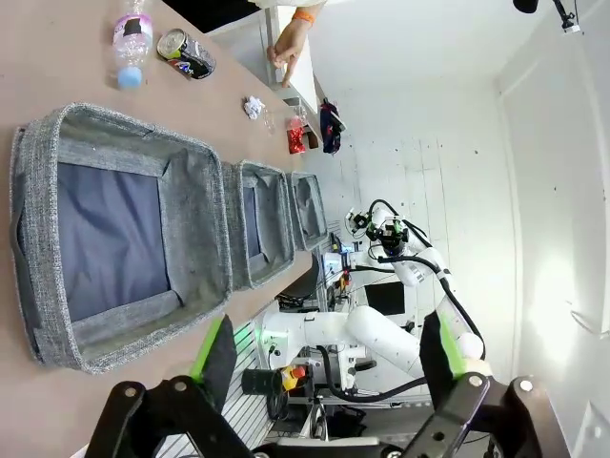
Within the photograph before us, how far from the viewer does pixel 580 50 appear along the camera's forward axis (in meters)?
1.561

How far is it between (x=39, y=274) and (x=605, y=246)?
263.8 centimetres

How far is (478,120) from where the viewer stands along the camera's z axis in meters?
3.458

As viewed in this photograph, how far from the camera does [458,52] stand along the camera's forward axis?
9.268 ft

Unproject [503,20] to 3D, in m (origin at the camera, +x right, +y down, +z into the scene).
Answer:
(1.626, -1.782, 2.164)

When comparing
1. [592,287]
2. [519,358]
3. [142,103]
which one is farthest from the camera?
[519,358]

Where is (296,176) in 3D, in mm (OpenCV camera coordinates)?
(-36, -169, 1016)

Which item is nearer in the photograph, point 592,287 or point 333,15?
point 592,287

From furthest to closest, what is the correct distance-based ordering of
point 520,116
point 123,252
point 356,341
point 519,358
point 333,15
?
point 519,358 > point 520,116 > point 333,15 > point 356,341 > point 123,252

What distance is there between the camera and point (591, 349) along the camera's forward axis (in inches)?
70.94

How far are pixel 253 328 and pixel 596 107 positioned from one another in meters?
2.407

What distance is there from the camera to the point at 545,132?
241.9 cm

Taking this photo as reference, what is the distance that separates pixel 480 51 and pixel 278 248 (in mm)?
3162

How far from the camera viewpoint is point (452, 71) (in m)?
3.255

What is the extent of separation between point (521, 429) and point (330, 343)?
1.020m

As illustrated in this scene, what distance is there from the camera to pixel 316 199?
114.1 centimetres

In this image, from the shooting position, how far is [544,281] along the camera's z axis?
2706 mm

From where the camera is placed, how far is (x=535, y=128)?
2618 mm

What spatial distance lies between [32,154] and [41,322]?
0.137 m

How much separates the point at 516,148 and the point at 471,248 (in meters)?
1.217

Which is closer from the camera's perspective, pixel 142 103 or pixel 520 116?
pixel 142 103

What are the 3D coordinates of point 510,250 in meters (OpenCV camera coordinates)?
(2.265, 0.184, 3.441)
